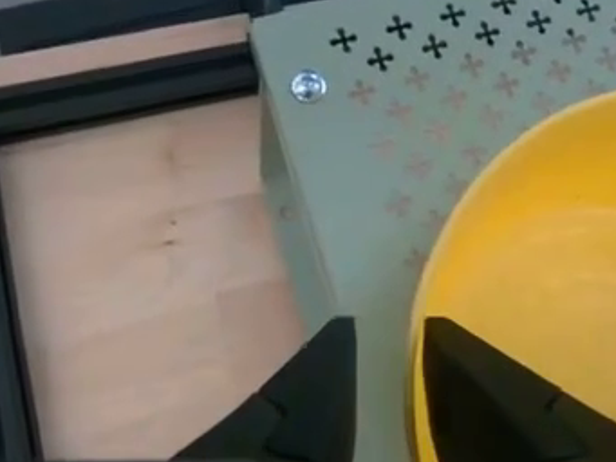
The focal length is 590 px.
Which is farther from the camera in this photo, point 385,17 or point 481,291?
point 385,17

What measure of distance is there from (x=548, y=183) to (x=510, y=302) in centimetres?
3.0

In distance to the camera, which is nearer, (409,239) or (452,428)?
(452,428)

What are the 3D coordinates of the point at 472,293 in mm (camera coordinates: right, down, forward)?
(40, 15, 138)

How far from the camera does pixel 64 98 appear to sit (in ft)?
0.917

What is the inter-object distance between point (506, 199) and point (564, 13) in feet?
0.234

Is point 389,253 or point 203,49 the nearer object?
point 389,253

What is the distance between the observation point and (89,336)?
257 millimetres

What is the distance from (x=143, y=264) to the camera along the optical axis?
0.269m

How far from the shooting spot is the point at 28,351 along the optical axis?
25.3 centimetres

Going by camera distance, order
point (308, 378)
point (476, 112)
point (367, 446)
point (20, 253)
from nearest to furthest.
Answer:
point (308, 378), point (367, 446), point (476, 112), point (20, 253)

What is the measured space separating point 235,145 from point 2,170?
0.348 ft

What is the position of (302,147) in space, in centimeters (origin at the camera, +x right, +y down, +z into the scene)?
(-0.1, -2.2, 15.6)

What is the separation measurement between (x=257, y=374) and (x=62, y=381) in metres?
0.082

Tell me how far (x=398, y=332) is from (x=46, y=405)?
0.571 ft

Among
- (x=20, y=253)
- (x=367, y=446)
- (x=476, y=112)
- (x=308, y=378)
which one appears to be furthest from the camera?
(x=20, y=253)

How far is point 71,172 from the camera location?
27.7 cm

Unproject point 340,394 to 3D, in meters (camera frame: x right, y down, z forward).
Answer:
(0.004, 0.022, 0.077)

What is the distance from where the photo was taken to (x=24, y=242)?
0.266 meters

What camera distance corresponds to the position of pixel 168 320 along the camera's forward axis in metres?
0.261

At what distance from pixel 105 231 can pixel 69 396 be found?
2.87 inches

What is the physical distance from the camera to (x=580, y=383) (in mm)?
137

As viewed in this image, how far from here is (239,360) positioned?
257 mm
